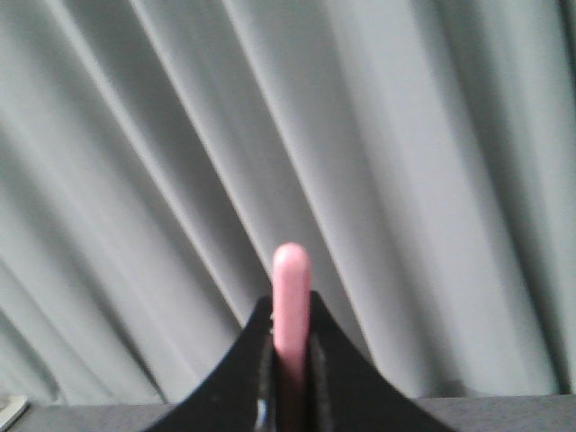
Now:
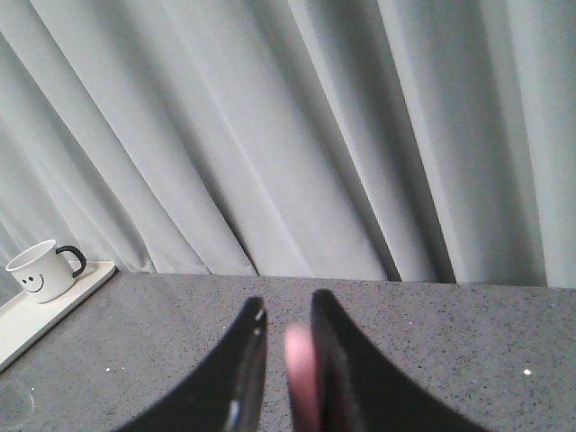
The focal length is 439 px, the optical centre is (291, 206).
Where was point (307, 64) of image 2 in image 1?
[191, 237]
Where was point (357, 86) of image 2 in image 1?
[230, 255]
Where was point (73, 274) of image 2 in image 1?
out of view
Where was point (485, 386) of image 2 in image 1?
out of view
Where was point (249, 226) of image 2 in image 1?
[155, 359]
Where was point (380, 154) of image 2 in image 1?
[252, 302]
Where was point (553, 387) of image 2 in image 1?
out of view
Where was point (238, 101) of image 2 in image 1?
[138, 265]
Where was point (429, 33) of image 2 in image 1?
[273, 224]
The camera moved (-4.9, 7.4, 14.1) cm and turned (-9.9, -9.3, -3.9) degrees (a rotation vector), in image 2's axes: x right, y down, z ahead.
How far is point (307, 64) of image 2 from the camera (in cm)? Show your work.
Same point in image 1: (191, 237)
Lens distortion: small
With the camera's turn undone = (191, 237) rotated by (9.9, 9.3, 3.9) degrees = (265, 157)
Parallax in y = 157 - 64 = 93 px
Pixels from centre = 157 - 206 = -49 px
Depth = (focal length · move down - pixels from centre · move ahead) / parallax = (439 · 7.4 - (-49) · 14.1) / 93 = (3248.6 - (-690.9)) / 93 = 3939.5 / 93 = 42.4 cm
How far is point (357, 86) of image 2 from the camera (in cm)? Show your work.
Same point in image 1: (230, 255)
Lens distortion: small
With the camera's turn undone = (230, 255) rotated by (9.9, 9.3, 3.9) degrees = (301, 177)
Parallax in y = 177 - 86 = 91 px
Pixels from centre = 177 - 206 = -29 px
Depth = (focal length · move down - pixels from centre · move ahead) / parallax = (439 · 7.4 - (-29) · 14.1) / 91 = (3248.6 - (-408.9)) / 91 = 3657.5 / 91 = 40.2 cm
